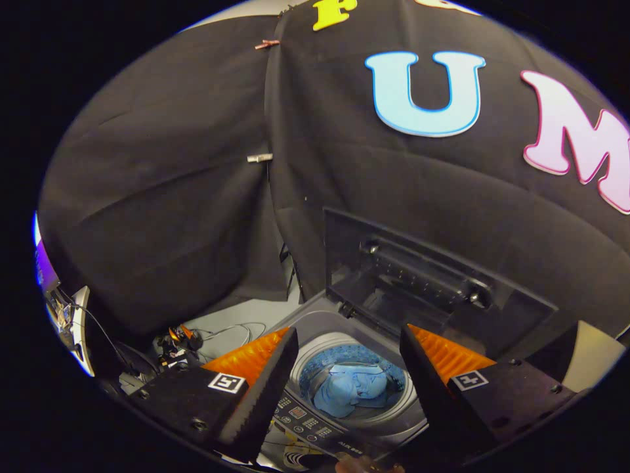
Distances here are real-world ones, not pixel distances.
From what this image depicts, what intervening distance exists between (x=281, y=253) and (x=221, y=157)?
0.618 metres

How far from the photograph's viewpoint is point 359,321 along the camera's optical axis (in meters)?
0.399

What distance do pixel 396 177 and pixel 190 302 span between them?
1179mm

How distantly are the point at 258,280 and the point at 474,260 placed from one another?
1068 mm

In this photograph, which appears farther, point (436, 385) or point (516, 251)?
point (516, 251)

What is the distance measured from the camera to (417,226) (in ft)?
1.843

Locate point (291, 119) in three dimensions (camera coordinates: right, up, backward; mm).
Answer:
(-113, 528, -731)

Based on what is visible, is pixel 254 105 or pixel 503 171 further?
pixel 254 105

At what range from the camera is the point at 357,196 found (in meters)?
0.683

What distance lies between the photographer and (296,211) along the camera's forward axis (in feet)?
3.052

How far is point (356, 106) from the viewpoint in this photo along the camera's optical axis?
521 mm

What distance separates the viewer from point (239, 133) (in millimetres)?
739

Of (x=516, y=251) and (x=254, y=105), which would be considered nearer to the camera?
(x=516, y=251)

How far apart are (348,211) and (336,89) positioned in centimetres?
49.6

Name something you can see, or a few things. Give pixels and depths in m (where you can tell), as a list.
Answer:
- dark control panel (312, 424)
- washing machine lid (430, 276): 0.238 m
- top-loading washing machine (352, 368)

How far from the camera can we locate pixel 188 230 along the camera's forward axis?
32.06 inches

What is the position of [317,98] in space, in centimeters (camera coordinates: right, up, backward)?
(-1.8, 54.8, -60.4)

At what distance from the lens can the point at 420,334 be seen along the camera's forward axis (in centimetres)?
11.5
